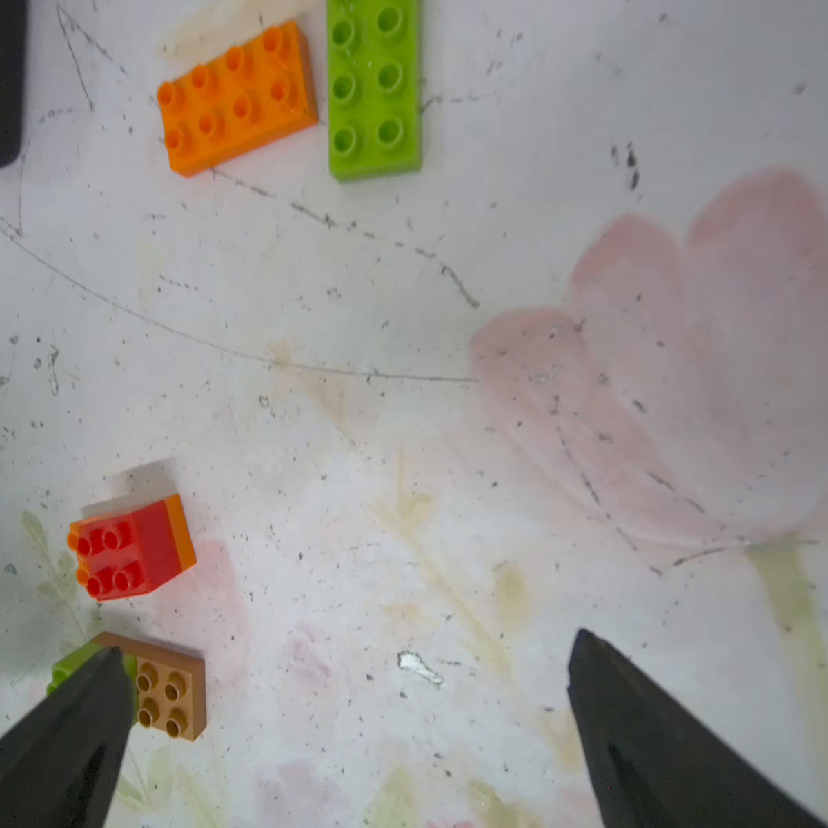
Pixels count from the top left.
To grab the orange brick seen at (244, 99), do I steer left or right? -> Left.
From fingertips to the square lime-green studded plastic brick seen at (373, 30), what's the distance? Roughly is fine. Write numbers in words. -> Eighteen centimetres.
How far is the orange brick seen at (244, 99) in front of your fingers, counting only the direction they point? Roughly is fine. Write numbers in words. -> Fourteen centimetres.
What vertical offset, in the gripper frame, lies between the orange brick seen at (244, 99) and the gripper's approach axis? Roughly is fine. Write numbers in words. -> Up eleven centimetres.
